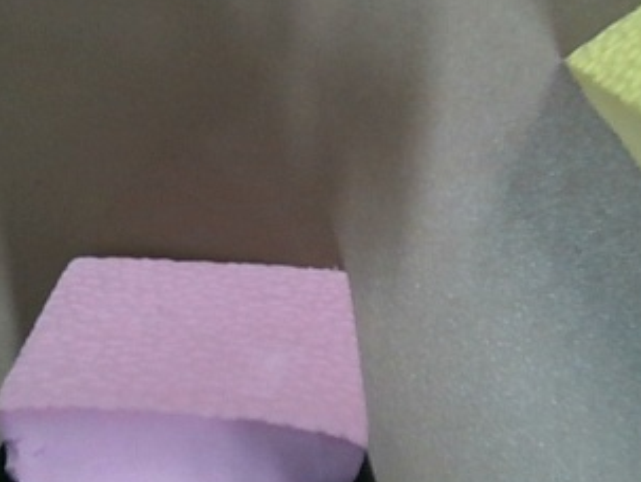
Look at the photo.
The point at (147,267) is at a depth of seventeen centimetres.
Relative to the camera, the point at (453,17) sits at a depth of sixteen centimetres.
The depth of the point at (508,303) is eighteen centimetres.
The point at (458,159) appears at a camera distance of seventeen centimetres.
